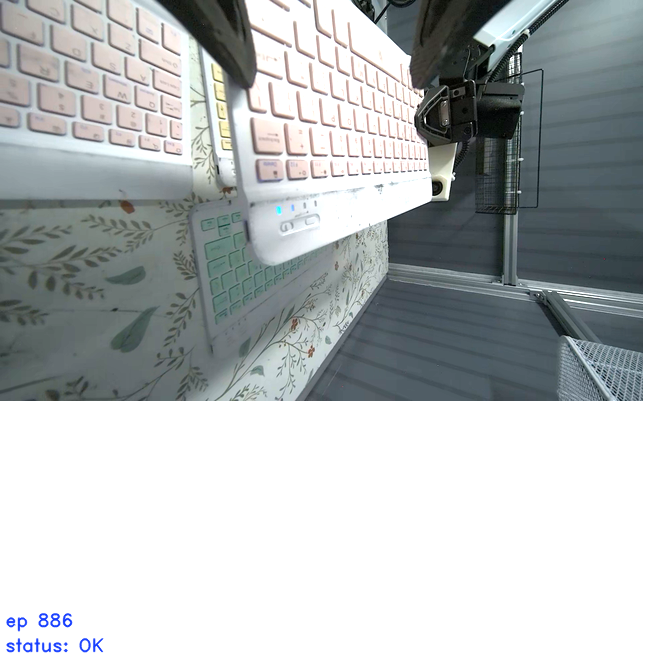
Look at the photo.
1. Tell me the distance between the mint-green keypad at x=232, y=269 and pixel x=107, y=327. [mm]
97 mm
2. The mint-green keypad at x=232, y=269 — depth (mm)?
236 mm
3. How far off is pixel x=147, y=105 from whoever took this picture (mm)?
170 mm
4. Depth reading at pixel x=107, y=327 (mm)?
152 mm
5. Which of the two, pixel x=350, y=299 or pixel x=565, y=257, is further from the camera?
Pixel x=565, y=257
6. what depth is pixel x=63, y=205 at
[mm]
136 mm
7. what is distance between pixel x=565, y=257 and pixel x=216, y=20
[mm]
916 mm
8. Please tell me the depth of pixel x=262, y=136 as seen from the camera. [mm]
95 mm
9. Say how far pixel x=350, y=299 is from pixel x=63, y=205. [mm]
467 mm
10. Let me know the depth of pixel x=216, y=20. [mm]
65 mm
